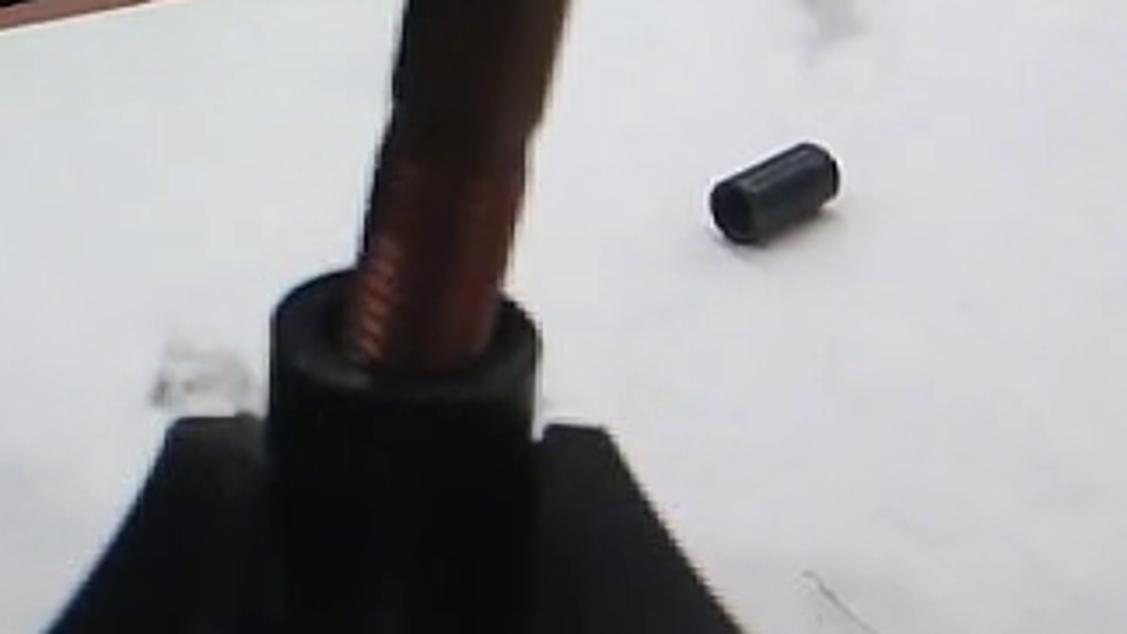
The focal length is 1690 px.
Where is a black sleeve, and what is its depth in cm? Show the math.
Pixel: (393, 534)
Edge pixels: (258, 542), (530, 567)
Size in the image = sqrt((530 - 258)^2 + (567 - 542)^2) = 273 px
Actual size: about 1.6 cm
Depth = focal length * actual size / size in the image = 1690 * 1.6 / 273 = 9.9 cm
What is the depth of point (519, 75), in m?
0.093
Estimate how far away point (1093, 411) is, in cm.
36.5
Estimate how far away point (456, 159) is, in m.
0.095
